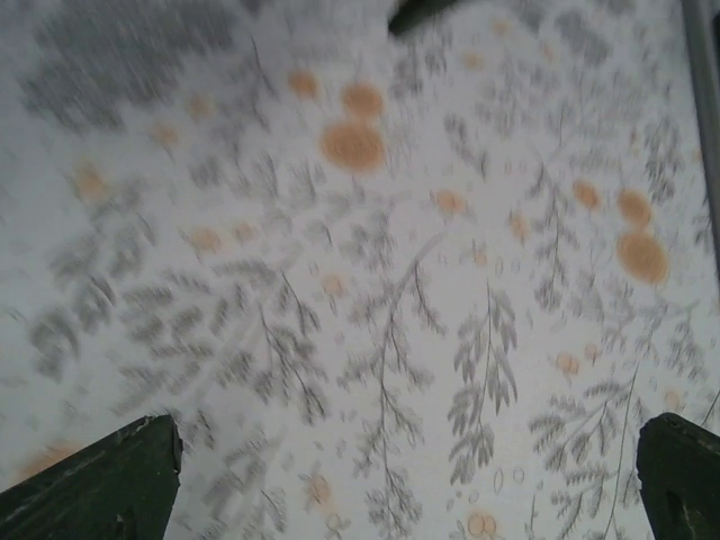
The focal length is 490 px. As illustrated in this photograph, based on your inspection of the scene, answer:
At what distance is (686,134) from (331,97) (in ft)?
0.977

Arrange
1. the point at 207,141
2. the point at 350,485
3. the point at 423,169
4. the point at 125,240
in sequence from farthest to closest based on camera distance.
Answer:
the point at 423,169, the point at 207,141, the point at 125,240, the point at 350,485

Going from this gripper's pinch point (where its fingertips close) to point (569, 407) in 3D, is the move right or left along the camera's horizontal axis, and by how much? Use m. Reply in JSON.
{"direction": "right", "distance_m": 0.102}

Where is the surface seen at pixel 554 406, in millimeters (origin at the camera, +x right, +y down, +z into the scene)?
(102, 72, 247)

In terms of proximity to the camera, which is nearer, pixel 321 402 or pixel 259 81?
pixel 321 402

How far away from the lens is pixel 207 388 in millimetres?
218

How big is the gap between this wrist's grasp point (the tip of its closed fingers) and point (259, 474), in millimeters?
133

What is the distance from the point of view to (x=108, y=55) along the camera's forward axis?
0.951 feet

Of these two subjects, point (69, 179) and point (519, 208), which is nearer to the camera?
point (69, 179)

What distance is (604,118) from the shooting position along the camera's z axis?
1.202 ft

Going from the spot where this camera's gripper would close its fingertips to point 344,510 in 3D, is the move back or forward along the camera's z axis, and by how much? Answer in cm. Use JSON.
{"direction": "forward", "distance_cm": 11.2}

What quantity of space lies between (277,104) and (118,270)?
0.136 metres

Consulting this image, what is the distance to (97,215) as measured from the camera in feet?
0.803

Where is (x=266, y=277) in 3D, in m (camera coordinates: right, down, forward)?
(-0.046, 0.004, 0.248)

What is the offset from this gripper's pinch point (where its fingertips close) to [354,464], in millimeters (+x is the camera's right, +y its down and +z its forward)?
(-11, 51, 121)

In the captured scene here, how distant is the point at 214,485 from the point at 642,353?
240 mm

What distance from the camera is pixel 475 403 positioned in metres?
0.240

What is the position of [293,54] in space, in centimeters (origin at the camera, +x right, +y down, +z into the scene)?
(-4.3, -14.1, 32.3)

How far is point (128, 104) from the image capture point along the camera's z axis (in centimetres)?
27.8

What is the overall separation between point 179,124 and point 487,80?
0.717 ft

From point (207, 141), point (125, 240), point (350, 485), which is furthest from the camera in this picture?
point (207, 141)

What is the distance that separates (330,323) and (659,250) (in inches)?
9.18

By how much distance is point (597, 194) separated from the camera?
327 mm

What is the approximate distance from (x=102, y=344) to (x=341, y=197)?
5.46 inches

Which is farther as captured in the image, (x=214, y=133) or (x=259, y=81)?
(x=259, y=81)

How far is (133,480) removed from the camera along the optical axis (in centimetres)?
8.4

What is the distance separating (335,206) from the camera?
276 mm
